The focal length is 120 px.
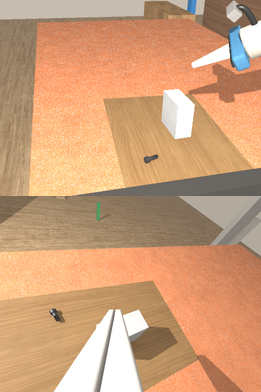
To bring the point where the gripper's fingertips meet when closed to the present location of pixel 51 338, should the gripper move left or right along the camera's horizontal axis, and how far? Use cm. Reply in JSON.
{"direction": "left", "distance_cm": 16.8}

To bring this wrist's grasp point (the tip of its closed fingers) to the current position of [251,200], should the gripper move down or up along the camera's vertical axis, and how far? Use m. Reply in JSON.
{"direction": "up", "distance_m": 1.432}

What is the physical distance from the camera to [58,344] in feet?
0.90

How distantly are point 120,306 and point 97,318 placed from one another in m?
0.08

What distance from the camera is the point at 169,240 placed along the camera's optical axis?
7.232 ft

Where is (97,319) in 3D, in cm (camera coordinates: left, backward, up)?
(9.3, -33.2, -7.1)

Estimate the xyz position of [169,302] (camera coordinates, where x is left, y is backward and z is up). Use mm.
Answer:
(-145, -441, -33)

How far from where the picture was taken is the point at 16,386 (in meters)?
0.22

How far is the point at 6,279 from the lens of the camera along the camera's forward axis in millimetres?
331

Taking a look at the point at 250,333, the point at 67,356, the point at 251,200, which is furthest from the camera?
the point at 251,200

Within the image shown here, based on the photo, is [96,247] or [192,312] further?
[96,247]

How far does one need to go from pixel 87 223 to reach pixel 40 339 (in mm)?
1975

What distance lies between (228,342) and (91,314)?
1.519 ft

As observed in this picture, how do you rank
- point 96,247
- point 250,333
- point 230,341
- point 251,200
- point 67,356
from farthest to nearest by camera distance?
point 251,200 > point 96,247 > point 250,333 > point 230,341 > point 67,356

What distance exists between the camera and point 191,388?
11.59 inches

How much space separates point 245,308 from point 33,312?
810 mm

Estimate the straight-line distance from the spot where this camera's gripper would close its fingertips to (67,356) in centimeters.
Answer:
21.3

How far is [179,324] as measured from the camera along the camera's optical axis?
1.300ft

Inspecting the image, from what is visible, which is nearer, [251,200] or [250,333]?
[250,333]

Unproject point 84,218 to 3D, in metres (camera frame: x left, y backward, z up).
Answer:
(0.718, -1.858, 1.177)

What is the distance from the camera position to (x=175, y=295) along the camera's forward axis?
47.5 cm

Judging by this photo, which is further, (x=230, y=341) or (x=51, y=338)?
(x=230, y=341)

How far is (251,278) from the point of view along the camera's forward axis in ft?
2.45

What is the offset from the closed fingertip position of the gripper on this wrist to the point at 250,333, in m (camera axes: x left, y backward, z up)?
(-0.484, -0.323, -0.131)

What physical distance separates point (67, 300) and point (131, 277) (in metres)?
0.24

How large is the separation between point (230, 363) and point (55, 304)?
54.6 cm

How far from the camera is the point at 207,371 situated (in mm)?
329
